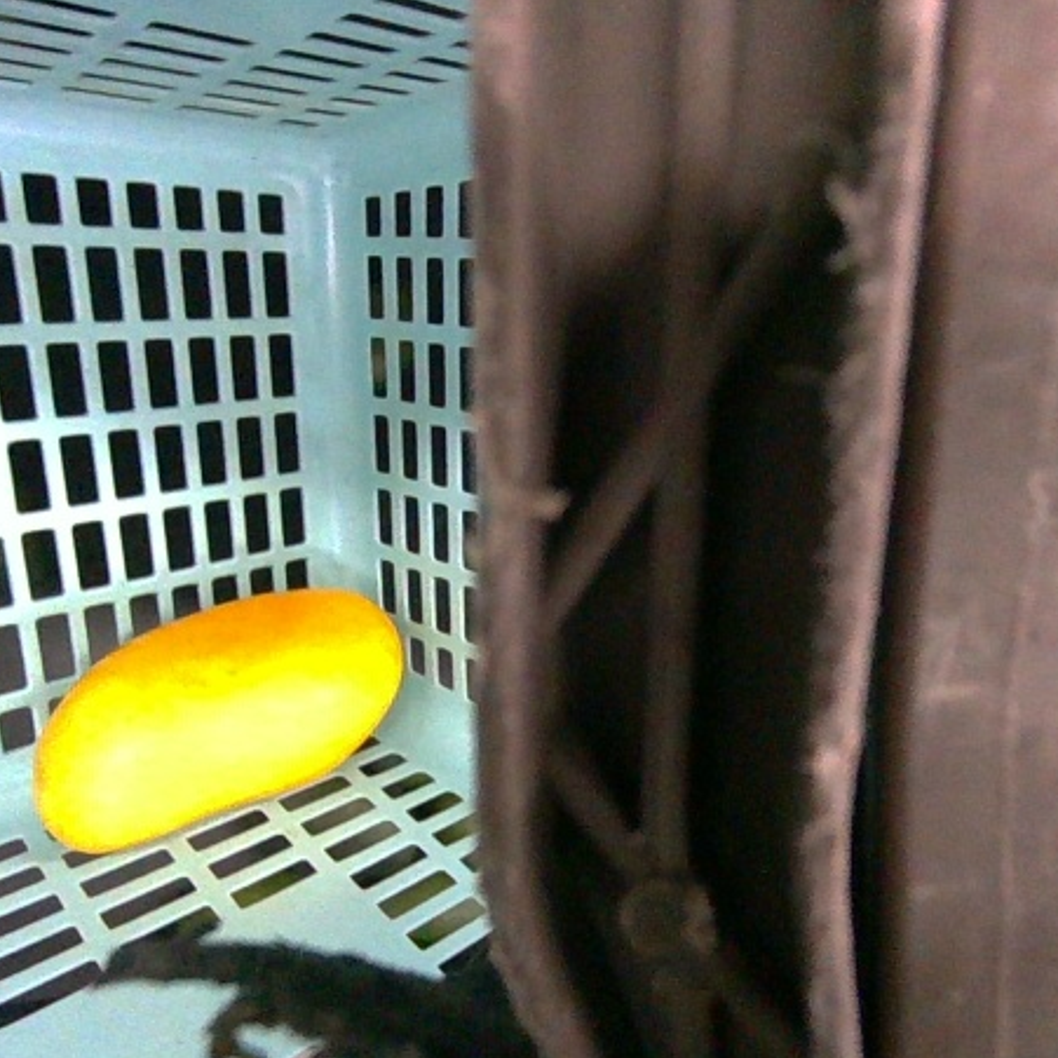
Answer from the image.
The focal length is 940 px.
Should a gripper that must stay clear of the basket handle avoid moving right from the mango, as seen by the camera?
yes
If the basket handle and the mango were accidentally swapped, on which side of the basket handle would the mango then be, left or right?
right
